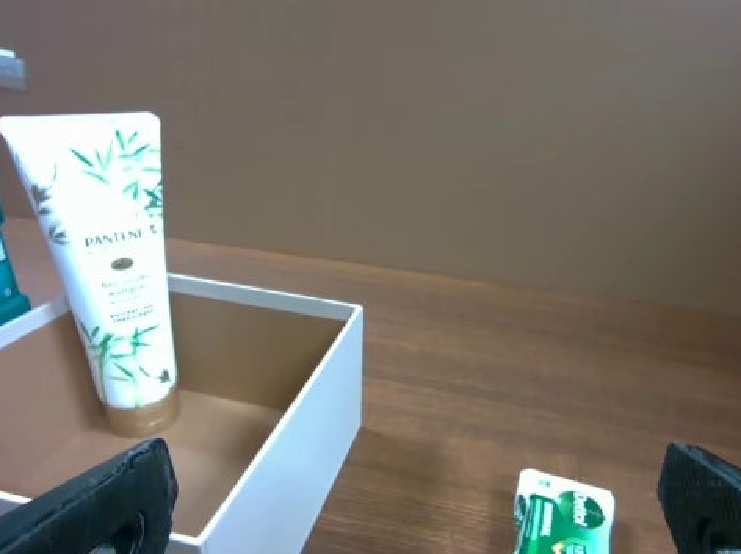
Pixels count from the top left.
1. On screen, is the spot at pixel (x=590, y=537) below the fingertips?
yes
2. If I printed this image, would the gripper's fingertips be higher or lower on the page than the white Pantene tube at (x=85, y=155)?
lower
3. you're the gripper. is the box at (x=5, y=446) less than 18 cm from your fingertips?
no
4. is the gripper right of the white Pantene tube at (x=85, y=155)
yes
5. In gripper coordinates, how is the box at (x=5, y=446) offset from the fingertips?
24.5 cm left, 13.6 cm down, 15.0 cm forward
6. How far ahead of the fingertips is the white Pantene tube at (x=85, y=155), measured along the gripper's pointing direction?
20.9 cm
